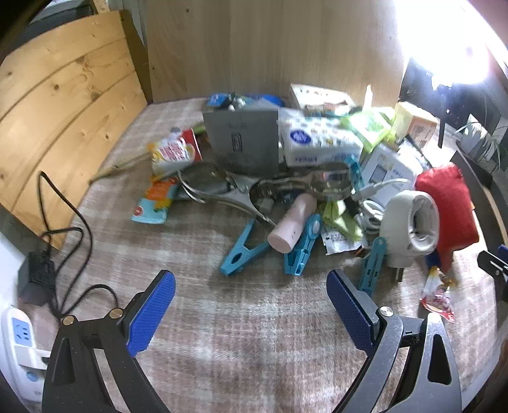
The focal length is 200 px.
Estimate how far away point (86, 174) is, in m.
0.20
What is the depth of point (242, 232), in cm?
17.4
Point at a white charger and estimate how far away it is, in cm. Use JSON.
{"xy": [409, 222], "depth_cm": 11.6}
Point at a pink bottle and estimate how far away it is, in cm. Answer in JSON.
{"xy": [291, 222], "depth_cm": 14.6}
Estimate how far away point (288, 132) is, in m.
0.17
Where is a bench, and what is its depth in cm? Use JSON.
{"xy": [241, 343], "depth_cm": 12.4}
